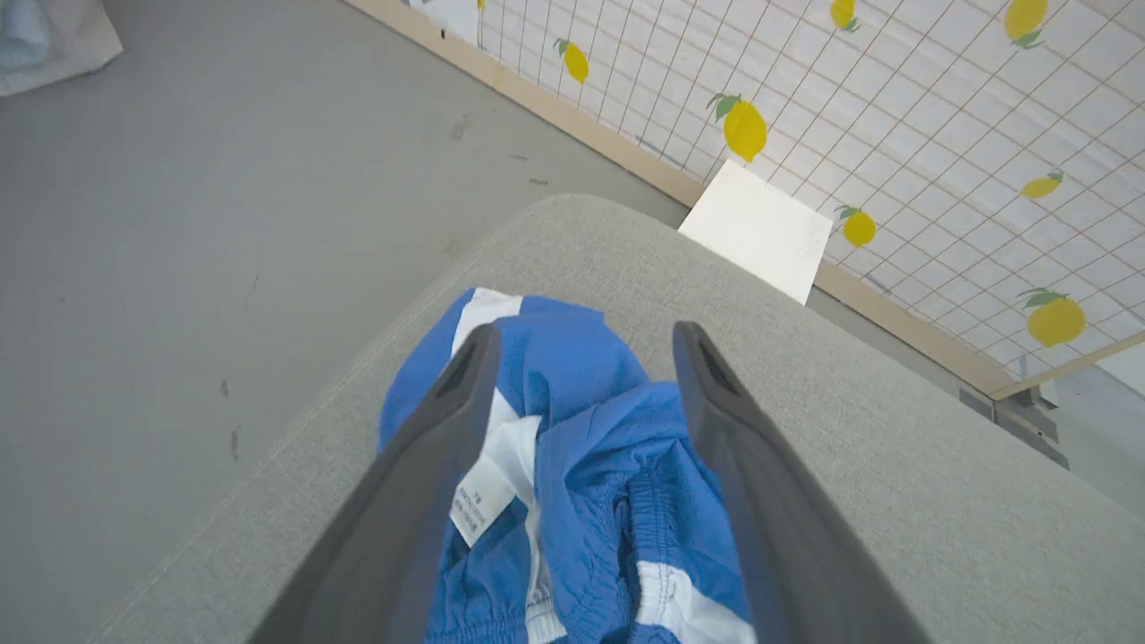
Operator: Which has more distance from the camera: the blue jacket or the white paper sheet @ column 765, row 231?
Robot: the white paper sheet
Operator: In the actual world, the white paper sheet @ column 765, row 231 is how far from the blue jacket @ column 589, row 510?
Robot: 0.66 meters
